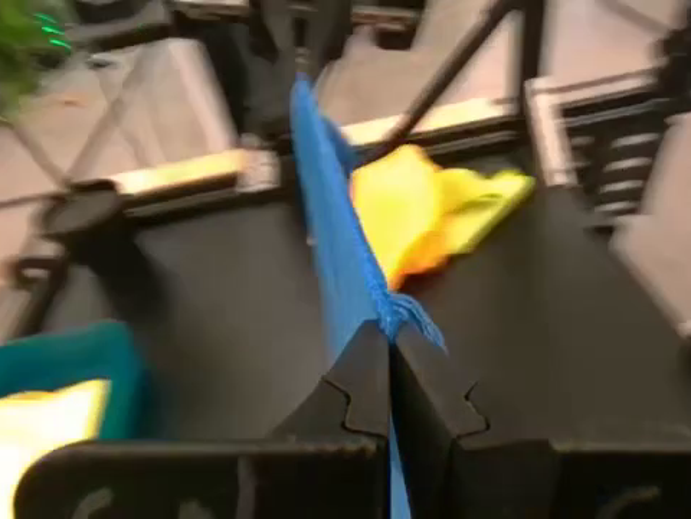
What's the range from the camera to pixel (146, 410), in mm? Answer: 491mm
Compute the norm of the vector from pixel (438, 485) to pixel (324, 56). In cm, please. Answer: 31.7cm
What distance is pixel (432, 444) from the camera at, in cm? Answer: 6.9cm
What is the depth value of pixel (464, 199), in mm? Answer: 590mm
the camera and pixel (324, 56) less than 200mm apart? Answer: no
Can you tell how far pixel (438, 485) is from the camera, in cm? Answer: 6.7cm
